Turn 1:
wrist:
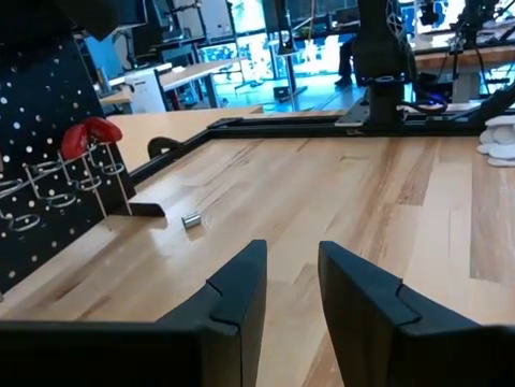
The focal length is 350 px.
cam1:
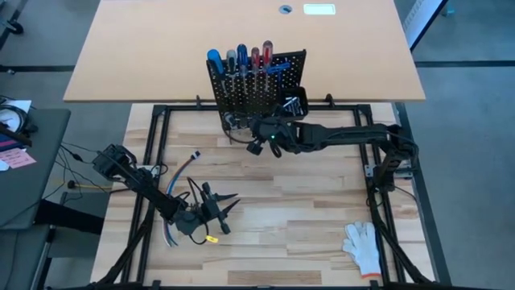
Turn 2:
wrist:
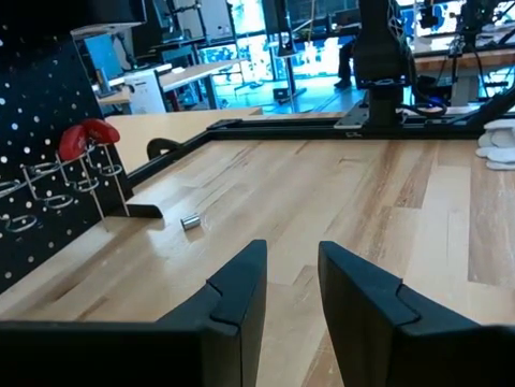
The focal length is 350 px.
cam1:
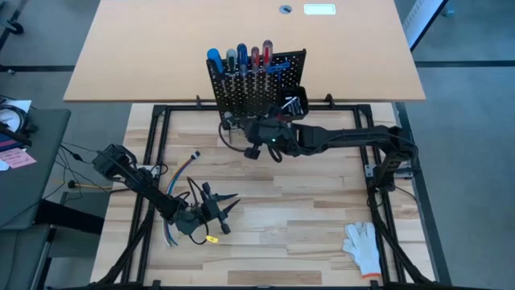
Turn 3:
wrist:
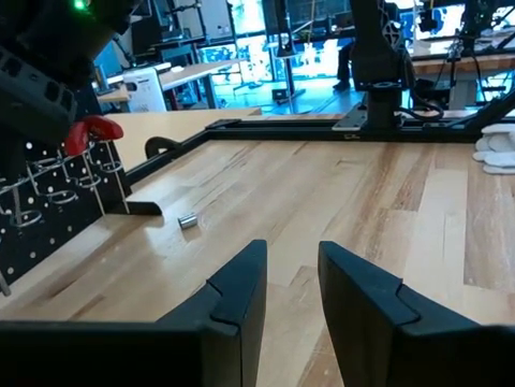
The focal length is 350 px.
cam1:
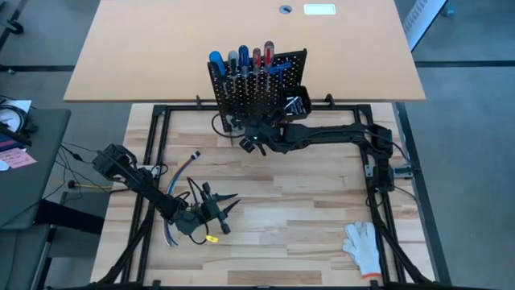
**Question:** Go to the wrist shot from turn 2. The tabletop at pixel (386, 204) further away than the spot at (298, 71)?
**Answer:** no

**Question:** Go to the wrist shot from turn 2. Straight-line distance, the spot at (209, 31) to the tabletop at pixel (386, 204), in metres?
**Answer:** 4.434 m

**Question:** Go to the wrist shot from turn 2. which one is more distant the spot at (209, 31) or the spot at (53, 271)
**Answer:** the spot at (209, 31)

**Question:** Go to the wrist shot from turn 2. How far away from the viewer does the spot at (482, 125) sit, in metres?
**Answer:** 0.513 m

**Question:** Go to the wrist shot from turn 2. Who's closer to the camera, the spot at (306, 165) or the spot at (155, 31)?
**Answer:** the spot at (306, 165)

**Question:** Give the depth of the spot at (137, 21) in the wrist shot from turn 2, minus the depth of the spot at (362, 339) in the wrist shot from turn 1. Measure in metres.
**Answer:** 0.279 m

